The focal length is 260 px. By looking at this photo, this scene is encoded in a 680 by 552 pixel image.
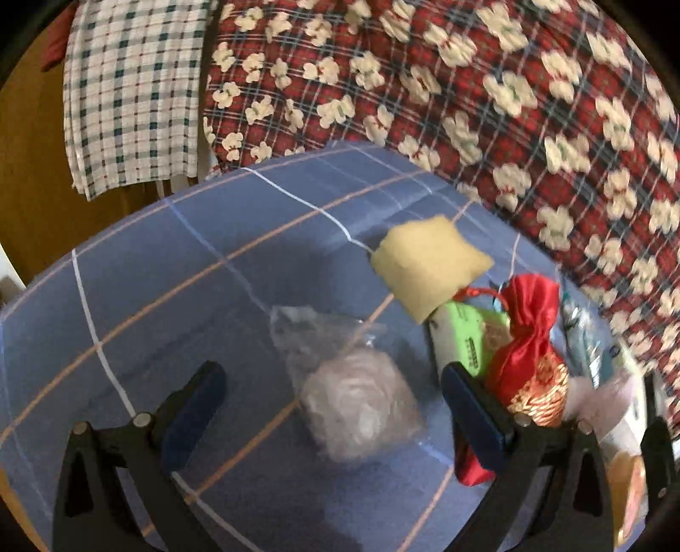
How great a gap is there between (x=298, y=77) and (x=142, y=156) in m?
0.466

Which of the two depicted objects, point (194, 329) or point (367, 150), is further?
point (367, 150)

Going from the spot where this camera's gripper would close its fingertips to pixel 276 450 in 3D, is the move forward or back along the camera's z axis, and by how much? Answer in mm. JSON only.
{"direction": "back", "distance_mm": 33}

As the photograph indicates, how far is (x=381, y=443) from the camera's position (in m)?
0.094

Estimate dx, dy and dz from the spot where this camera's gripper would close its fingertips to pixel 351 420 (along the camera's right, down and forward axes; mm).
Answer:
(8, 18, -35)

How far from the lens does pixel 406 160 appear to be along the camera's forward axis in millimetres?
380

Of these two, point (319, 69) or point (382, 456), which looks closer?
point (382, 456)

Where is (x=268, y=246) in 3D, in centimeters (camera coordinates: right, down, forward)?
(-4.3, -3.0, 17.1)

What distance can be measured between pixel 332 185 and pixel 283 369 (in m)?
0.194

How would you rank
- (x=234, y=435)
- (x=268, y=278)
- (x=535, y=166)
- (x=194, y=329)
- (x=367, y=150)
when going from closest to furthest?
1. (x=234, y=435)
2. (x=194, y=329)
3. (x=268, y=278)
4. (x=535, y=166)
5. (x=367, y=150)

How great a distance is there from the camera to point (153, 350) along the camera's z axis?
0.106m

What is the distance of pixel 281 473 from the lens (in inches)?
3.58

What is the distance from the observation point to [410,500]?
91 mm

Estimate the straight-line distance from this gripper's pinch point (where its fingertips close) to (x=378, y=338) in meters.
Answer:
0.033

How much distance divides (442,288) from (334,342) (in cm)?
7.0

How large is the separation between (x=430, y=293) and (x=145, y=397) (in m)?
0.164

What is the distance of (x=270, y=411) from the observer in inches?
4.25

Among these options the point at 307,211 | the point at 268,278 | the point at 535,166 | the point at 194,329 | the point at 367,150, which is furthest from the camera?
the point at 367,150

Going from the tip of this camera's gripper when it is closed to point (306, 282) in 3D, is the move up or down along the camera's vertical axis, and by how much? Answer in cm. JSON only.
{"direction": "up", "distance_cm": 4.0}

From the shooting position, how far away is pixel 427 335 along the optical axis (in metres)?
0.159

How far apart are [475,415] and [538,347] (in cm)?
6.3

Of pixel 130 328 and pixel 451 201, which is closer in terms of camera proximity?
pixel 130 328

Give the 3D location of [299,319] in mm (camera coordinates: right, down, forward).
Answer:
(-18, 16, 143)

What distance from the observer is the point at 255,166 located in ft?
0.801

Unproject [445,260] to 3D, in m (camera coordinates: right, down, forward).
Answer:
(0.070, -0.018, 0.151)

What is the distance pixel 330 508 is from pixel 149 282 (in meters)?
0.155

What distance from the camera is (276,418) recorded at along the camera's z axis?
10.7 centimetres
